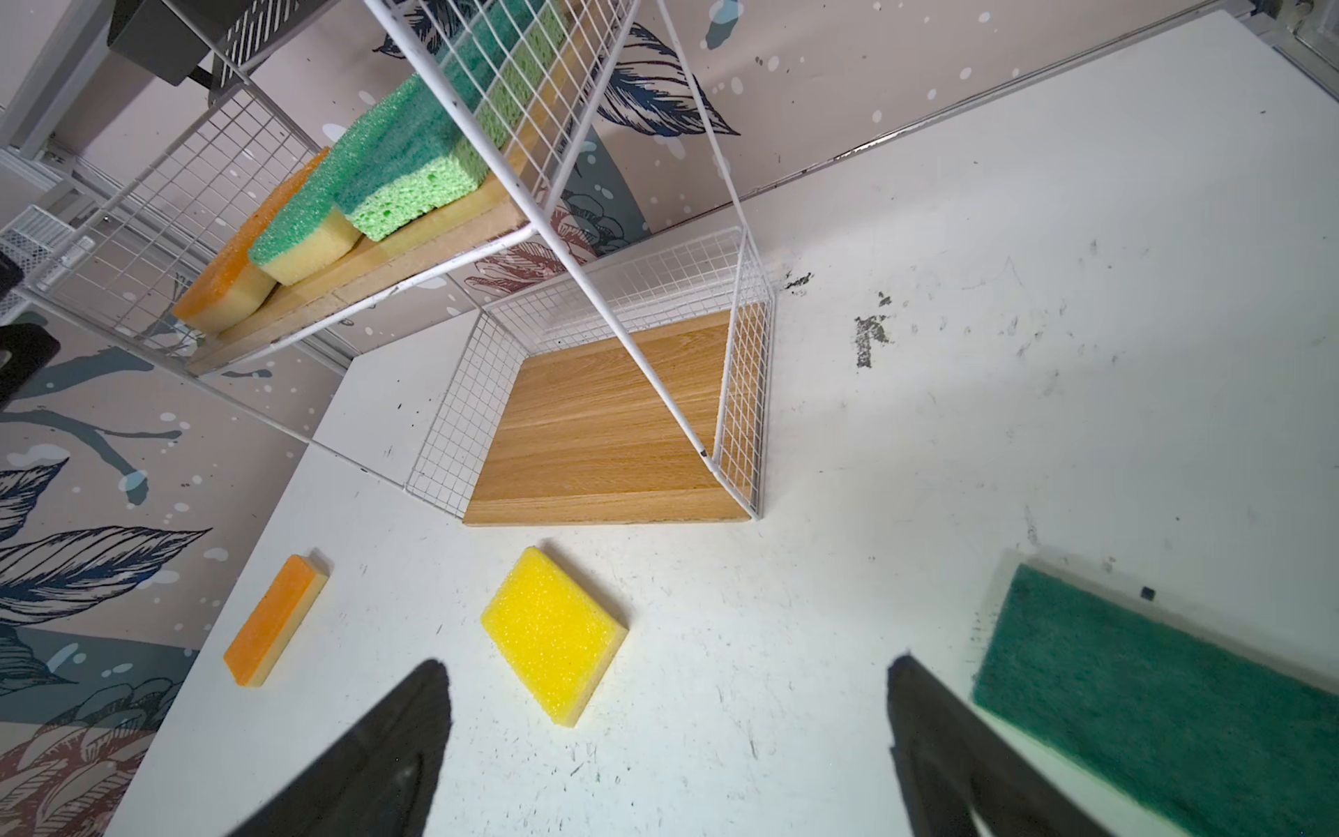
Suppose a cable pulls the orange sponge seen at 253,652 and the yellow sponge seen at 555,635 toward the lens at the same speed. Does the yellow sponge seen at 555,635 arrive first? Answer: Yes.
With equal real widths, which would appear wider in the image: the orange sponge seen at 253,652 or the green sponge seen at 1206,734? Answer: The green sponge.
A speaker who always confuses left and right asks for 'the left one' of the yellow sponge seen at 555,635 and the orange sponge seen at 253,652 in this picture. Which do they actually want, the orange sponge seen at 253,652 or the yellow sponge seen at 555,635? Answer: The yellow sponge.
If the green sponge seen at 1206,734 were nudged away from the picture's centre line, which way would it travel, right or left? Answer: Right.
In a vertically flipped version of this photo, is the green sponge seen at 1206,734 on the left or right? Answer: Right.
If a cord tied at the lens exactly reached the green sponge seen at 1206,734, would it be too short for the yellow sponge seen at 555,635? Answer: Yes.
